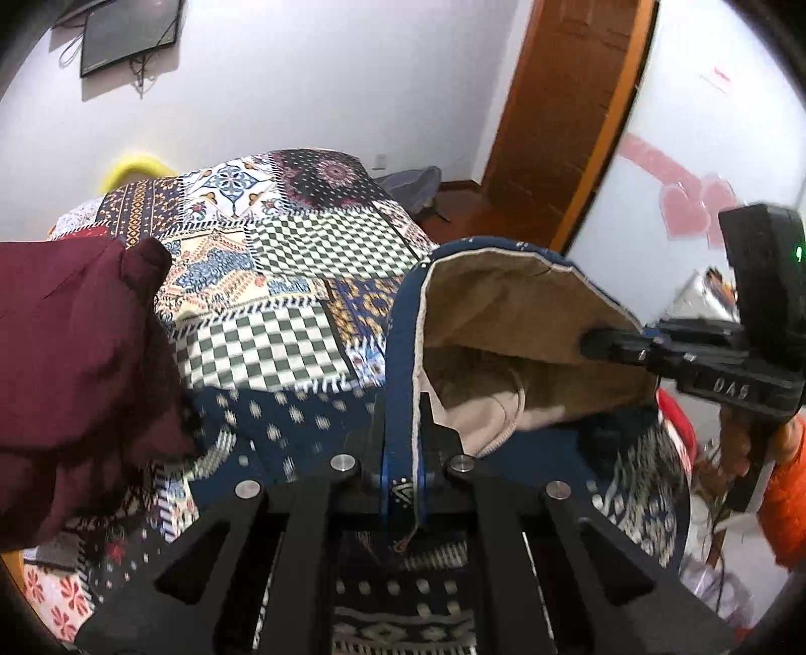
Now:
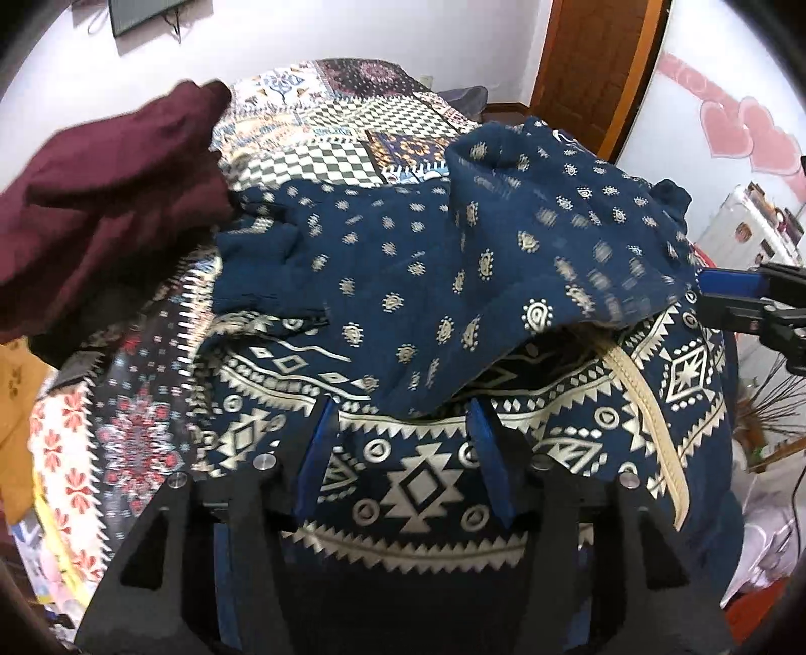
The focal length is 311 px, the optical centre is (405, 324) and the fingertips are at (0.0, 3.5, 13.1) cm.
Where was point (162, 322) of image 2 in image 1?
[147, 544]
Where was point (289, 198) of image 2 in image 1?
[254, 422]
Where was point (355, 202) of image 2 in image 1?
[330, 440]
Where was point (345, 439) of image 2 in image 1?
out of view
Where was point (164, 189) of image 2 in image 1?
[115, 421]
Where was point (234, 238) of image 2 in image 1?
[203, 485]
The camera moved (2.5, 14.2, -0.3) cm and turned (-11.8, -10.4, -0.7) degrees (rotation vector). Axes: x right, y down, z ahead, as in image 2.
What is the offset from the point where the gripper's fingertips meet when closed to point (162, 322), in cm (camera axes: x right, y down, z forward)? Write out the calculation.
Same point in image 1: (147, 544)
Lens distortion: too large to triangulate
Depth by eye ≈ 20.2 cm
Right of the camera ≈ -20.3 cm
Down from the camera ≈ -0.2 cm
Offset = (right, down, depth) - fingertips = (-20.3, -0.2, 20.2) - (0.0, 3.5, 13.1) = (-20.3, -3.7, 7.1) cm
If I closed now, would that point be between the fingertips? no
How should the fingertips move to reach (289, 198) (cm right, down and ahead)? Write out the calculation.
Same point in image 1: (254, 422)
Lens distortion: too large to triangulate
Depth by eye ≈ 24.7 cm
Right of the camera ≈ -10.3 cm
Down from the camera ≈ -11.3 cm
Offset = (right, down, depth) - fingertips = (-10.3, -11.3, 24.7) - (0.0, 3.5, 13.1) = (-10.3, -14.8, 11.6) cm
If I closed now, would that point be between the fingertips? no
